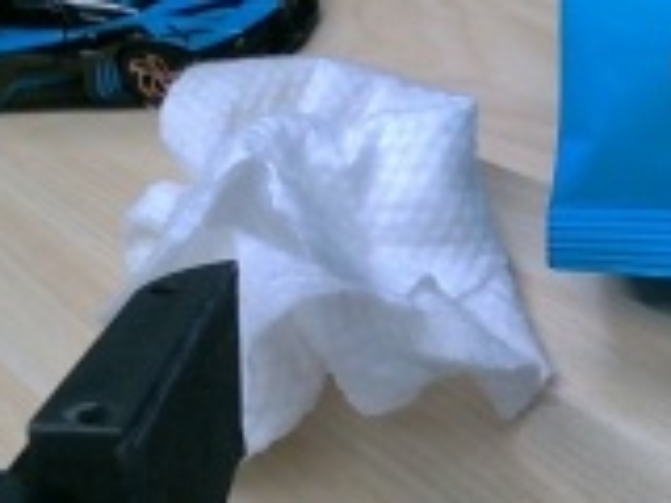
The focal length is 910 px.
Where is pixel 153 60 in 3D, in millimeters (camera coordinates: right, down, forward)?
(-50, -53, 255)

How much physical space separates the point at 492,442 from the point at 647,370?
1.19 inches

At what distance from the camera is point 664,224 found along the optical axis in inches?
5.75

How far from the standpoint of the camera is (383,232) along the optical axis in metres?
0.169

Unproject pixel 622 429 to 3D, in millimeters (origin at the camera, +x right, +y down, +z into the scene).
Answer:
(49, 30, 152)

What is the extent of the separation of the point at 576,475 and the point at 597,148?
0.178 ft

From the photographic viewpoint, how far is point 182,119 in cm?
19.1

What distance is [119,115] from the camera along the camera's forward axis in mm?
273

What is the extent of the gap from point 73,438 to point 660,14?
10.8 centimetres

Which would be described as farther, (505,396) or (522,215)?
(522,215)

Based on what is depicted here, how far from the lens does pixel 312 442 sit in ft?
0.564

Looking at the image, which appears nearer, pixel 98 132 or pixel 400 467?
pixel 400 467

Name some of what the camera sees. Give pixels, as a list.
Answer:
- crumpled white wipe (333,241)

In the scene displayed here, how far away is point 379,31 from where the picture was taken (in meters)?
0.258

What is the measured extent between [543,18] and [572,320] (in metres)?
0.100

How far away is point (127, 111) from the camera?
27.3 cm

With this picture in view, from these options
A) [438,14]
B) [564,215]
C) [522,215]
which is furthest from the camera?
[438,14]

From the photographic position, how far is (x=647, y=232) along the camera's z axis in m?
0.148
